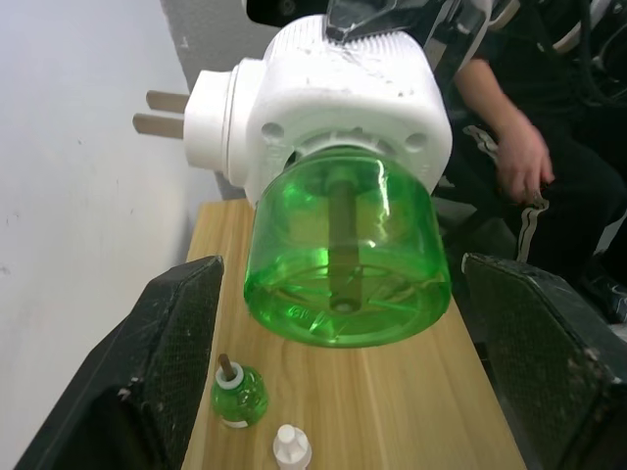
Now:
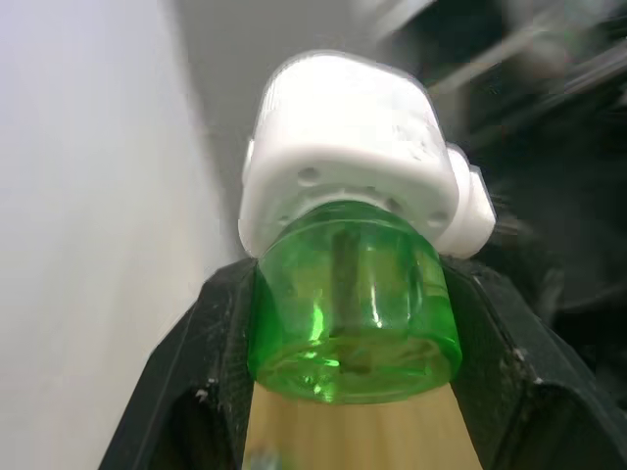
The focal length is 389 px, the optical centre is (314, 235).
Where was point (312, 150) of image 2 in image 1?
moved
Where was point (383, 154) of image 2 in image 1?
moved
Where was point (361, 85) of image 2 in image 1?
moved
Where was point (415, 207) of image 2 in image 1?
moved
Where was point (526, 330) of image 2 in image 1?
on the gripper
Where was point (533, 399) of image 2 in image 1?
on the gripper
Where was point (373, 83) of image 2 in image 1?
moved
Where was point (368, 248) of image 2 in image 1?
moved
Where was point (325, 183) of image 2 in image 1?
moved
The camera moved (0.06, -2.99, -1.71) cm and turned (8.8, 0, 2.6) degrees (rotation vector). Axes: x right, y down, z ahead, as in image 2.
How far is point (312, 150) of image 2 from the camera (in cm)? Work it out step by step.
Match in image 1: it moved, so can't triangulate
Depth ~ 8.3 cm
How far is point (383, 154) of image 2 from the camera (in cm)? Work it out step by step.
Match in image 1: it moved, so can't triangulate
Depth ~ 8.5 cm
